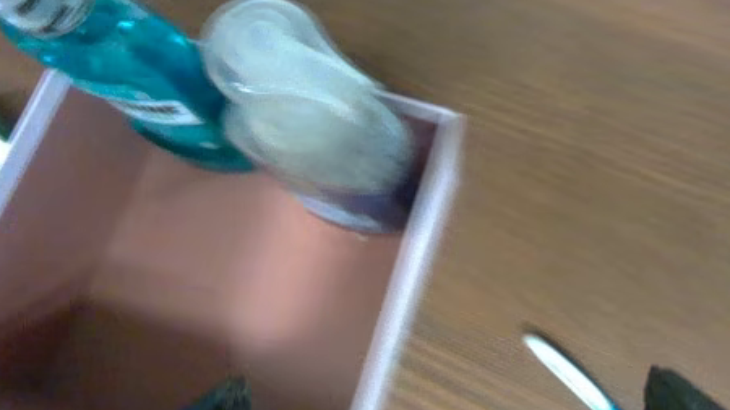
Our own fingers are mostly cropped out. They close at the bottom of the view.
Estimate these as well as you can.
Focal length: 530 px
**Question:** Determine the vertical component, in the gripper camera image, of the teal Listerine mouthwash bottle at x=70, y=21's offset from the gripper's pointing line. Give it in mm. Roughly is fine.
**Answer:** Go 56 mm up.

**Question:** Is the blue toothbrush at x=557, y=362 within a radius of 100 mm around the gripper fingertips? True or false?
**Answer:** False

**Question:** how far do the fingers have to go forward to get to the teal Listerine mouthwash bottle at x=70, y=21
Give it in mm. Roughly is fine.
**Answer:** Something like 126 mm.

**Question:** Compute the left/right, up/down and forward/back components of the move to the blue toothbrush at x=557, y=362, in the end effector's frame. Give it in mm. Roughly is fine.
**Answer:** Move the gripper 70 mm right, 125 mm down and 159 mm forward.

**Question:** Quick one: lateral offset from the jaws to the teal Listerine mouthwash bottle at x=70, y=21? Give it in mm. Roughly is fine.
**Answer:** Just about 129 mm left.

